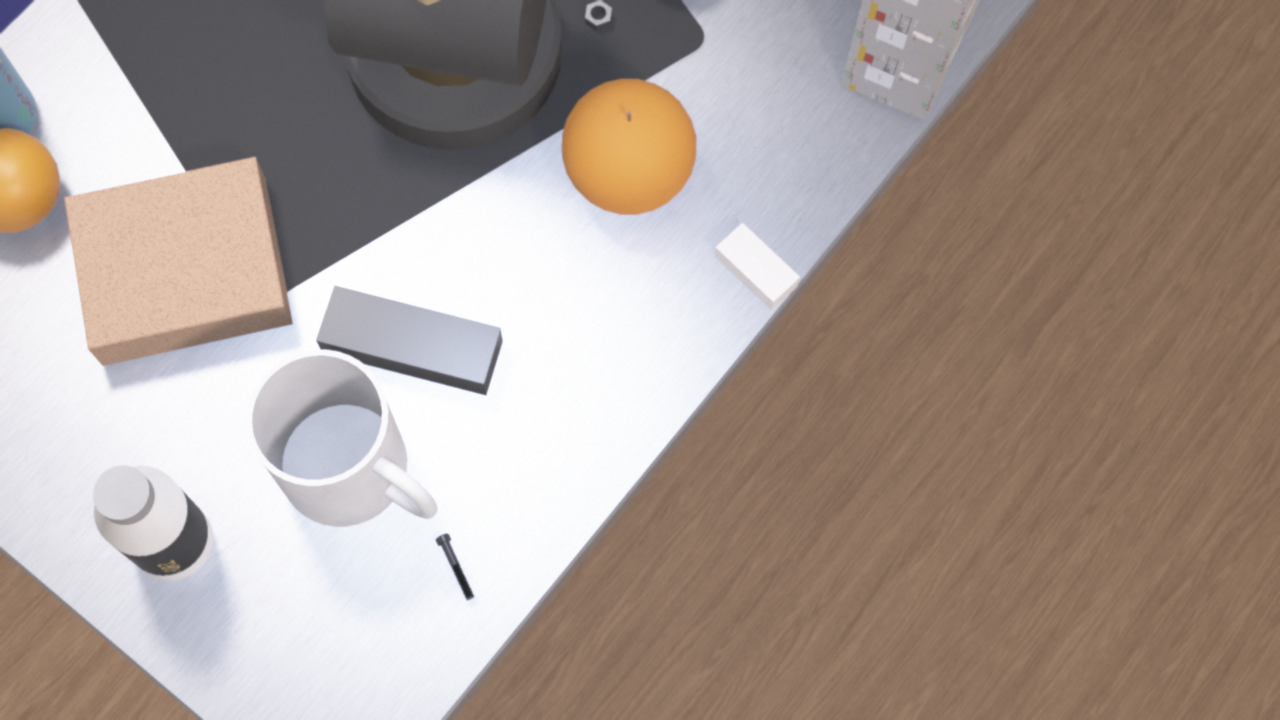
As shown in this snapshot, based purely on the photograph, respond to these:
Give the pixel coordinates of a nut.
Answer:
(598, 8)

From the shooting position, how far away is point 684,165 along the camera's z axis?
1113 millimetres

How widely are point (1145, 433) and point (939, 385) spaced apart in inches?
9.27

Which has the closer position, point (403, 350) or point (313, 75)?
point (403, 350)

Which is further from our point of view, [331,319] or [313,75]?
[313,75]

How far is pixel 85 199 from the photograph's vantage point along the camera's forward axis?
44.17 inches

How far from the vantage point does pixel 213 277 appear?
1107 mm

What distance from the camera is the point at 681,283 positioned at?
1.147 meters

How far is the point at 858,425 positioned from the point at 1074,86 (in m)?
0.503

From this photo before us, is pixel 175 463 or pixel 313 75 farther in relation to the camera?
pixel 313 75

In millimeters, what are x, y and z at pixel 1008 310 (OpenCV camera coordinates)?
(422, -57, 2101)

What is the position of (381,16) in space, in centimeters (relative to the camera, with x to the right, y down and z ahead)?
(-15.0, -20.0, 106.6)

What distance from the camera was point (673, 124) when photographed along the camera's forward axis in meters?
1.104

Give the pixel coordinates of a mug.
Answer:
[330, 436]

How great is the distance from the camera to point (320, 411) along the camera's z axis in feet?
3.657

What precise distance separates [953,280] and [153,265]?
119.9 centimetres

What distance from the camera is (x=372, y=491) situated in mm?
1052

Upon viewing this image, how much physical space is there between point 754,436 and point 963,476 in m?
0.236

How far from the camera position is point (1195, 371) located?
2081mm
